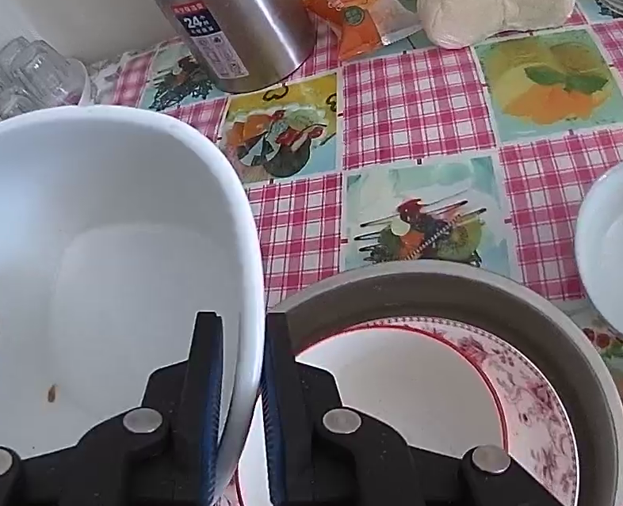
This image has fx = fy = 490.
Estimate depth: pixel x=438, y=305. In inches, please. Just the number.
10.0
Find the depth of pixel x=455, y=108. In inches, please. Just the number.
14.5
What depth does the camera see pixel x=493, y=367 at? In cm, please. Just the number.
23.5
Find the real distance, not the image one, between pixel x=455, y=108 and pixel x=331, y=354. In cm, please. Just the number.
24.5
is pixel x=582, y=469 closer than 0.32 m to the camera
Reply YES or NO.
YES.
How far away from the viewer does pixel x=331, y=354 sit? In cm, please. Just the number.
21.7
